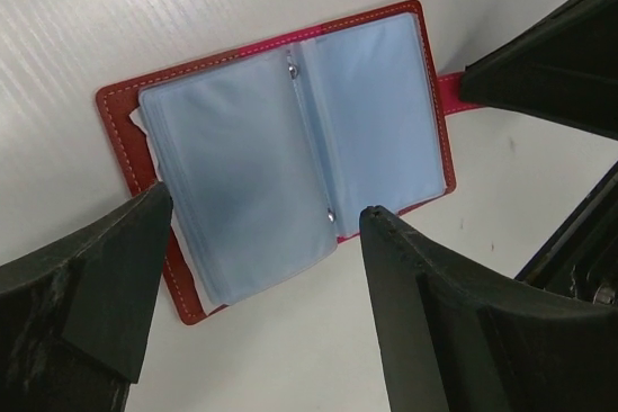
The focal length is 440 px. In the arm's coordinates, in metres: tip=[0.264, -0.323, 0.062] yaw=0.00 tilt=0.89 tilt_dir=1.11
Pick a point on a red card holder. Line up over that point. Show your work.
Red card holder: at (116, 99)
Spot straight below the gripper: (226, 199)
Gap right in the picture ≈ -0.039 m
Gap up in the picture ≈ 0.040 m
Picture right, in the arm's axes = (cos(yaw), sin(yaw)) = (cos(0.00), sin(0.00)) = (1.000, 0.000)
Picture up, in the arm's axes = (-sin(yaw), cos(yaw)) = (0.000, 1.000)
Move = gap right × picture right + gap up × picture up = -0.039 × (1.000, 0.000) + 0.040 × (0.000, 1.000) = (-0.039, 0.040) m
Target = tip + move = (0.264, -0.323) + (-0.039, 0.040) = (0.225, -0.283) m
Length of the move = √((-0.039)² + 0.040²) = 0.056 m
Lined up already (within 0.02 m)? 0.056 ≥ 0.02, so no
